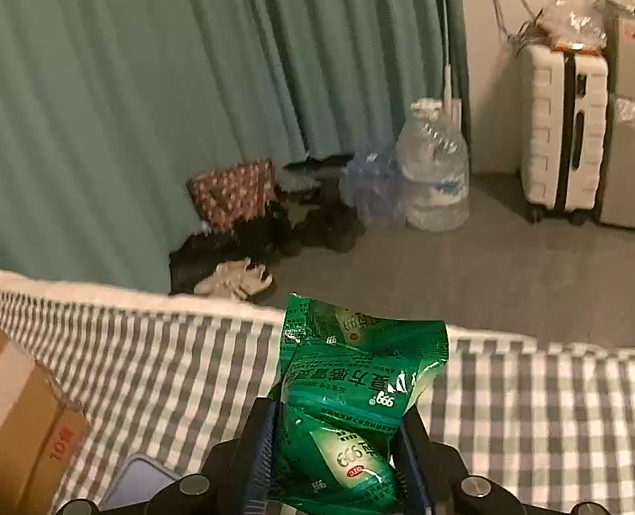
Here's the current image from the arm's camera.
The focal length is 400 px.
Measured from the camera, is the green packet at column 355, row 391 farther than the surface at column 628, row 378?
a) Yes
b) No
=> b
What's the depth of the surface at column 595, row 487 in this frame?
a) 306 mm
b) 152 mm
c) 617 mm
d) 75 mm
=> b
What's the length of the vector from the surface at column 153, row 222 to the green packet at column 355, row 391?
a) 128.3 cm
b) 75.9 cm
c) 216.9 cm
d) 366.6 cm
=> a
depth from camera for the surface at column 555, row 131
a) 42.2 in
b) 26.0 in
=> a
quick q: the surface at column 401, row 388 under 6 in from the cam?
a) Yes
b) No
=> a
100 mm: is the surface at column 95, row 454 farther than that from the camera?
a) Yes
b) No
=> a
